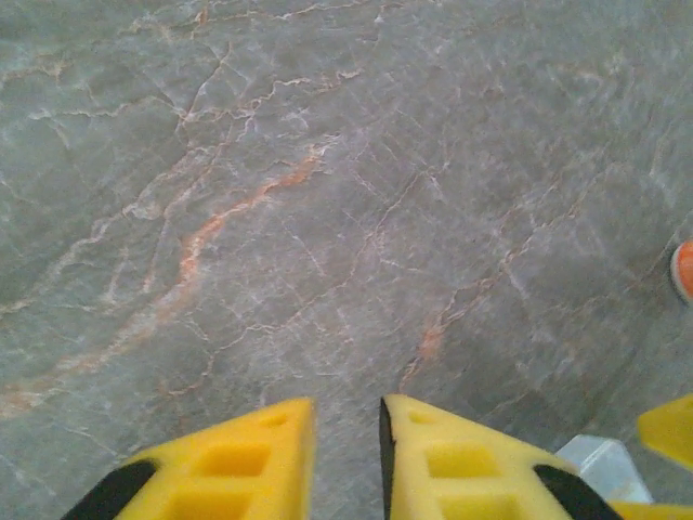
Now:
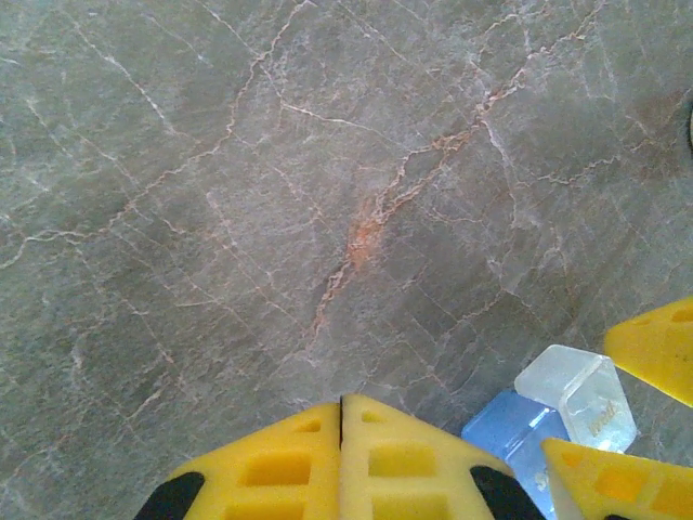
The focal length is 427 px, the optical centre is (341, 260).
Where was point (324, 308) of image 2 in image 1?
[403, 385]
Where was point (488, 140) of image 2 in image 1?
[510, 281]
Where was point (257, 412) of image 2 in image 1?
[359, 452]
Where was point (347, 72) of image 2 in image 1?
[418, 241]
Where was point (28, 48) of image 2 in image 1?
[261, 233]
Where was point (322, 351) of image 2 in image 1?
hidden
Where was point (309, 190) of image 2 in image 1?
[395, 309]
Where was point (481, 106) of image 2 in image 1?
[504, 260]
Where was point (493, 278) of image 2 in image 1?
[521, 377]
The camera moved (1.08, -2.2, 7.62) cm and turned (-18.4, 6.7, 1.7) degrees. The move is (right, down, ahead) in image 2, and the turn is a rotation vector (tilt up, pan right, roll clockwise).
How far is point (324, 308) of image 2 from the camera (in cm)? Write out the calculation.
In image 1: (403, 385)
Lens distortion: small
Corrected for the turn = (403, 385) rotated by (18.4, -6.7, -1.7) degrees = (352, 243)
Shift in y = 243 - 308 = -65 px
Pixels from centre = 243 - 260 = -17 px
Depth = (focal length × move down - pixels from centre × move ahead) / shift = (427 × (-2.2) - (-17) × 7.62) / (-65) = (-939.4 - (-129.54)) / (-65) = -809.86 / (-65) = 12.5 cm
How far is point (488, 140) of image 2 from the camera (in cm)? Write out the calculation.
In image 1: (510, 281)
Lens distortion: small
Corrected for the turn = (510, 281) rotated by (18.4, -6.7, -1.7) degrees = (458, 138)
Shift in x = 458 - 488 = -30 px
Pixels from centre = 458 - 341 = 117 px
Depth = (focal length × move right - pixels from centre × move ahead) / shift = (427 × 1.08 - 117 × 7.62) / (-30) = (461.16 - 891.54) / (-30) = -430.38 / (-30) = 14.3 cm
